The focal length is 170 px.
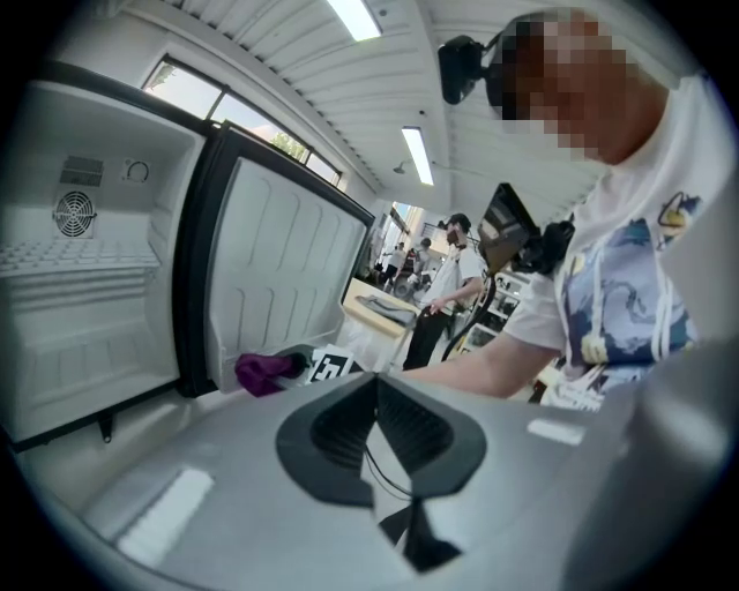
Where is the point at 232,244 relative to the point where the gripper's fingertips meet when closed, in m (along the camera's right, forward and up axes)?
(-0.189, 0.078, 0.114)

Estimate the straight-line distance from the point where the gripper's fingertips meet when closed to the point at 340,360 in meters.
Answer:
0.148

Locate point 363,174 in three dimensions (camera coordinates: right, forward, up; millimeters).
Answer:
(-180, 3292, 2457)

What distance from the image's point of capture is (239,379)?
0.787ft

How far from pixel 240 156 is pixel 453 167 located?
289.6 centimetres

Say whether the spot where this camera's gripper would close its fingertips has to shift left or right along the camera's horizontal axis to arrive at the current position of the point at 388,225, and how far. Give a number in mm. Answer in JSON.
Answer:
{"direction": "right", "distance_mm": 415}

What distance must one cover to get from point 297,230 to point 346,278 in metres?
0.200

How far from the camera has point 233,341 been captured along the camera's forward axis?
24.6cm

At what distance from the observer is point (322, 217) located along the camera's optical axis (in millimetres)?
314

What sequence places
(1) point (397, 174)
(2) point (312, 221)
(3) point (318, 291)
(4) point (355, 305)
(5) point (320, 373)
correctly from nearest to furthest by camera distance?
(5) point (320, 373)
(2) point (312, 221)
(3) point (318, 291)
(4) point (355, 305)
(1) point (397, 174)

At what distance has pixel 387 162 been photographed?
280.4 centimetres

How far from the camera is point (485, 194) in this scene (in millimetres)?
2426

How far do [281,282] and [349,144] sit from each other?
11.295ft

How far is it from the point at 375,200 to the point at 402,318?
12.532ft

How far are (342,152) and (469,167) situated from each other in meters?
2.133

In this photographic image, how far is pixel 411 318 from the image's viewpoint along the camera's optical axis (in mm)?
1244

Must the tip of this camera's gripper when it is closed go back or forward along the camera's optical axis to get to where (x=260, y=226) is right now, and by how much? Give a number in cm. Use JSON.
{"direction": "forward", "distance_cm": 10.7}

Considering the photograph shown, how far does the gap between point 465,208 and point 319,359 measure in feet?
13.466

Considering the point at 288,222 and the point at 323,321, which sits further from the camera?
the point at 323,321

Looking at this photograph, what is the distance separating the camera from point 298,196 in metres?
0.248

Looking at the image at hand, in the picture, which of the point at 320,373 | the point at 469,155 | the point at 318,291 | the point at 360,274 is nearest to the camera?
the point at 320,373

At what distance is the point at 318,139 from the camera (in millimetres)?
2219

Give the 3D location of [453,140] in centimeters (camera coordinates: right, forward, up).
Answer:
(99.2, 161.1, 183.5)

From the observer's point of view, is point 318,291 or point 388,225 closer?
point 318,291

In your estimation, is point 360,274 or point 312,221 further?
point 360,274

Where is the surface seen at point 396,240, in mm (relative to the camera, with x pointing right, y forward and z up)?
(642, 4353, 1287)

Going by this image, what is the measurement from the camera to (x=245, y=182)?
0.549 feet
